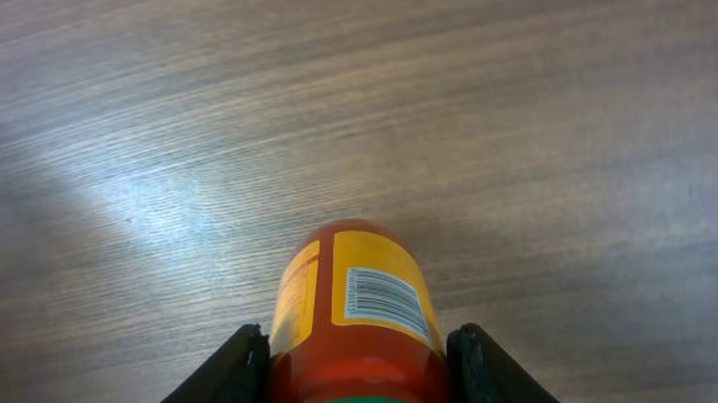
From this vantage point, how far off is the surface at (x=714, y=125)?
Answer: 23.5 cm
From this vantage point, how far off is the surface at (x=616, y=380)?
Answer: 23.5 cm
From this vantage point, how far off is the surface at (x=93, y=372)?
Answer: 26.3 cm
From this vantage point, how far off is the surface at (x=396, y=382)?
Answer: 8.3 cm
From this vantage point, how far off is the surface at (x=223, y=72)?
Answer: 26.3 cm
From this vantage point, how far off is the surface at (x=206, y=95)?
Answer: 26.3 cm
